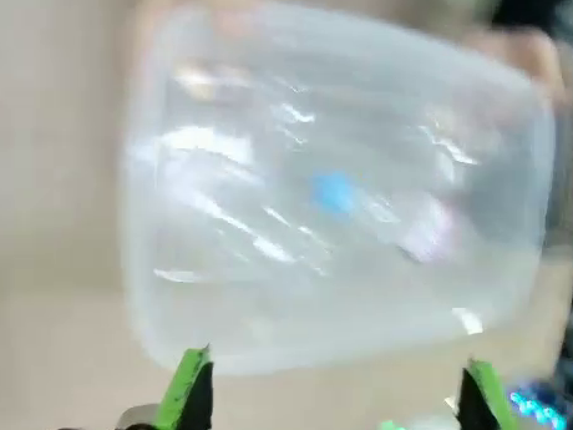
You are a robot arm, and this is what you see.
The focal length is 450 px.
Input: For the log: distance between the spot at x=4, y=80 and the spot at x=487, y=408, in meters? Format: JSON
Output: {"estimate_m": 0.423}
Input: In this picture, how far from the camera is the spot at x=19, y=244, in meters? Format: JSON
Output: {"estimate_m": 0.362}
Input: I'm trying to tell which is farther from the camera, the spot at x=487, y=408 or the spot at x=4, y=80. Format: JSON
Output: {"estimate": "spot at x=4, y=80"}
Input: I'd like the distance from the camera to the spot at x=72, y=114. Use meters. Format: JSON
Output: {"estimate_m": 0.371}
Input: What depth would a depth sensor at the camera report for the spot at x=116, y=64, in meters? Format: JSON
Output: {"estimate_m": 0.382}
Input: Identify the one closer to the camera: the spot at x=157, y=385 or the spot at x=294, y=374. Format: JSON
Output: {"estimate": "spot at x=157, y=385"}
